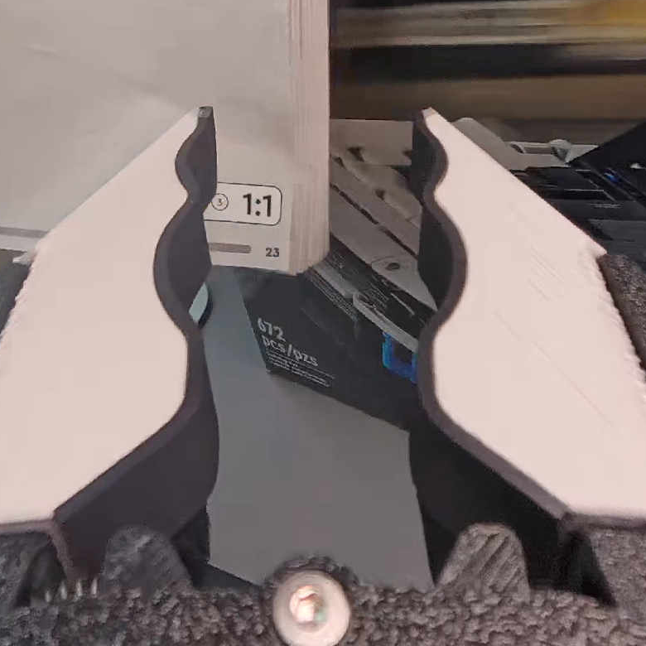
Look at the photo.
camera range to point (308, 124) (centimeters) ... 15.2
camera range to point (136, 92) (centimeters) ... 15.7
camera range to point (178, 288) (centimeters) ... 9.6
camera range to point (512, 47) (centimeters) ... 14.3
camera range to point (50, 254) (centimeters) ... 9.3
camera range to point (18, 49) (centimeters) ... 15.8
